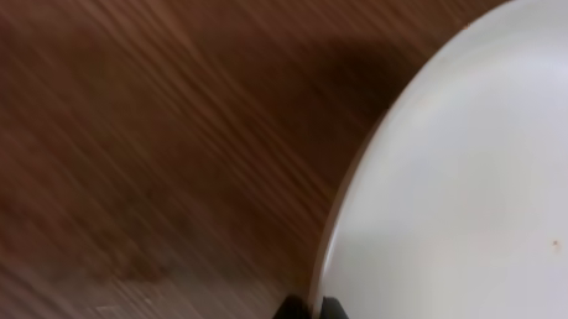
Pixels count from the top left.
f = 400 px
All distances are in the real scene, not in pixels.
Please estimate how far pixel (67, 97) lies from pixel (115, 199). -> ~68mm.
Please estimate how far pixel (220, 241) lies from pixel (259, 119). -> ~81mm.
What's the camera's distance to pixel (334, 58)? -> ~265mm.
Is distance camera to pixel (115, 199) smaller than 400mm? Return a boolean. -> True
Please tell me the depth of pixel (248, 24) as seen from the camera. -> ~262mm.
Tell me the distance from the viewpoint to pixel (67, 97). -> ~251mm.
